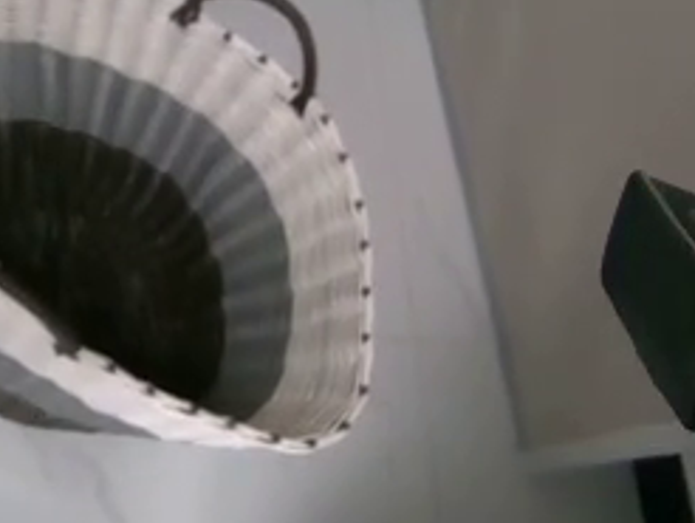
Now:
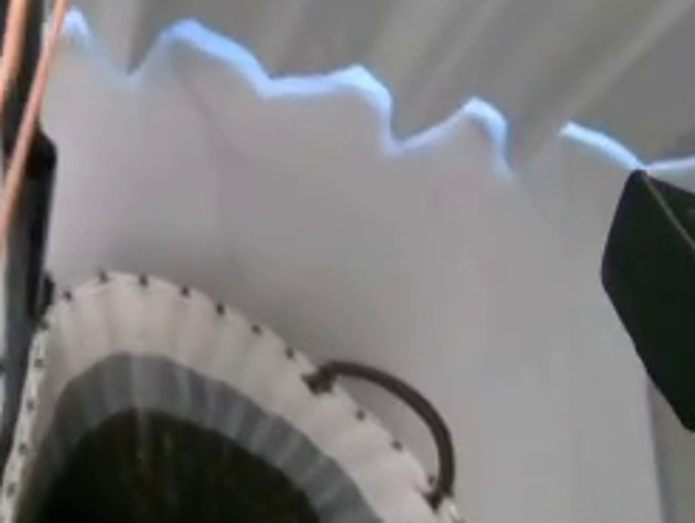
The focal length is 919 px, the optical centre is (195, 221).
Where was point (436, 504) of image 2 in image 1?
[302, 108]
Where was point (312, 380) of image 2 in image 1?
[179, 14]
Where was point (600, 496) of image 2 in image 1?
[411, 185]
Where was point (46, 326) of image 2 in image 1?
out of view
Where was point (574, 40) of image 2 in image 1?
out of view
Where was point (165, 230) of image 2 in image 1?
out of view
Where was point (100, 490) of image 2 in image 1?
out of view
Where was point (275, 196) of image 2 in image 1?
out of view
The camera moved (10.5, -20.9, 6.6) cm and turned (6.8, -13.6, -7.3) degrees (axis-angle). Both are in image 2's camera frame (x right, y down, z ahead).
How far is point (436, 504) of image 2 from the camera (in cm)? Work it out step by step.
Match in image 1: (302, 108)
Lens distortion: small
Corrected for the turn = (302, 108) rotated by (-6.8, 13.6, 7.3) degrees = (539, 244)
Shift in y = 244 - 504 = -260 px
Pixels from centre = 244 - 221 = 23 px
Depth = (focal length × move down - pixels from centre × move ahead) / shift = (919 × (-20.9) - 23 × 6.6) / (-260) = (-19207.1 - 151.8) / (-260) = -19358.9 / (-260) = 74.5 cm
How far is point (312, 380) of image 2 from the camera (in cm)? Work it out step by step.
Match in image 1: (179, 14)
Lens distortion: small
Corrected for the turn = (179, 14) rotated by (-6.8, 13.6, 7.3) degrees = (418, 136)
Shift in y = 136 - 380 = -244 px
Pixels from centre = 136 - 221 = -85 px
Depth = (focal length × move down - pixels from centre × move ahead) / shift = (919 × (-20.9) - (-85) × 6.6) / (-244) = (-19207.1 - (-561)) / (-244) = -18646.1 / (-244) = 76.4 cm
